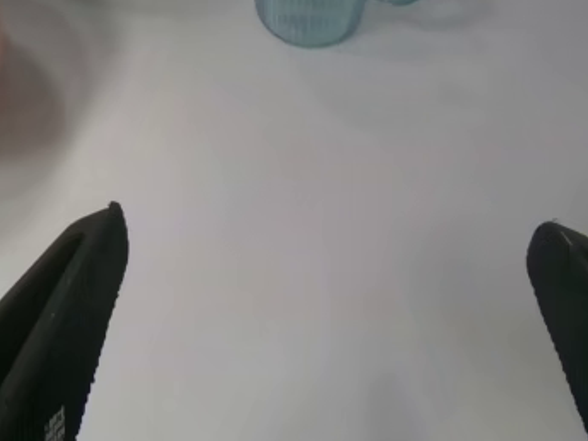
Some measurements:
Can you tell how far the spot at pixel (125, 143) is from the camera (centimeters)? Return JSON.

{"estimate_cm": 32.8}

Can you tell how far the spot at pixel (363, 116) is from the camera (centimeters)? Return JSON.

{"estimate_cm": 35.0}

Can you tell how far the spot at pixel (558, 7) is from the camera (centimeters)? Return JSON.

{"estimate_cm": 39.4}

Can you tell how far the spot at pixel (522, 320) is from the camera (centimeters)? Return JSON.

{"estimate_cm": 31.6}

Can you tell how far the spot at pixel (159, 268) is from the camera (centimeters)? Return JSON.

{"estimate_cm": 30.5}

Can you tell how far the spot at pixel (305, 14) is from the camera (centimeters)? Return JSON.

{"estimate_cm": 33.1}

